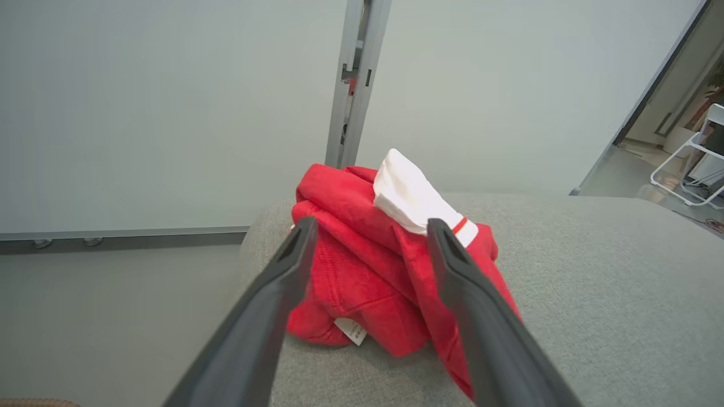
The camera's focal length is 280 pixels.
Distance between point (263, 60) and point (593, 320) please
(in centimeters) They're about 64.6 centimeters apart.
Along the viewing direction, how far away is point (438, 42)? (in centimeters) Its depth is about 60.6 centimeters.
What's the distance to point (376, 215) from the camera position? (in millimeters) 203 millimeters.
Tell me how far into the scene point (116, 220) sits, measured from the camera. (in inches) The camera is 24.4 inches from point (116, 220).
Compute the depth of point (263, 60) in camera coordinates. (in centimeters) I'd estimate 53.0 centimeters.
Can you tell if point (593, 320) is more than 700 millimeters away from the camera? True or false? false
